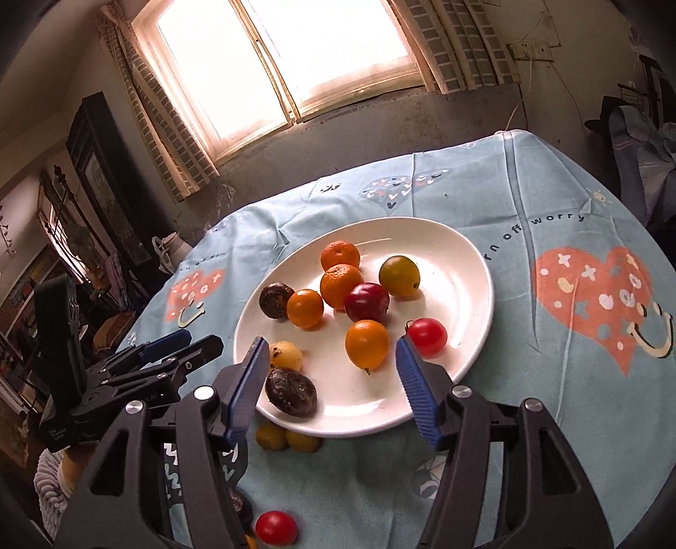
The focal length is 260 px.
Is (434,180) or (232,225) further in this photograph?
(232,225)

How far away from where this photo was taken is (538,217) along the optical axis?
0.731 ft

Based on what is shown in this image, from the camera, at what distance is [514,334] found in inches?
6.34

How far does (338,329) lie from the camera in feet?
0.82

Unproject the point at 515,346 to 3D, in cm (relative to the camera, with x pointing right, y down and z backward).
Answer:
(13.4, 5.2, -15.4)

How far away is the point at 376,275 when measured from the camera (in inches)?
11.06

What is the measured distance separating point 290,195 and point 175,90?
41.97 inches

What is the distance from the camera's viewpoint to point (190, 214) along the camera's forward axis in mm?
1381

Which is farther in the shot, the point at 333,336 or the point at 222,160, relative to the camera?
the point at 222,160

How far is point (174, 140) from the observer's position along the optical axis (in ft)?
3.10

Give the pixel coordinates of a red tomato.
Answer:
(275, 527)

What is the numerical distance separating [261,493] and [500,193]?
421 millimetres

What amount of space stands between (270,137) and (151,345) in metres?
1.05

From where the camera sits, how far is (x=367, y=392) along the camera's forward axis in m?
0.19

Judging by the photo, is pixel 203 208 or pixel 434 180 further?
pixel 203 208

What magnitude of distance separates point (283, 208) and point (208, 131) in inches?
37.89

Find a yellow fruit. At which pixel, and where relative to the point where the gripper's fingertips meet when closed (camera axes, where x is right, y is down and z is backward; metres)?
[286,356], offset (-0.042, 0.032, -0.081)

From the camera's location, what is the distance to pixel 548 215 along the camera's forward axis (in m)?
0.22

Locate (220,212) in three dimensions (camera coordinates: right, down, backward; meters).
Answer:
(-0.559, -0.311, -1.164)
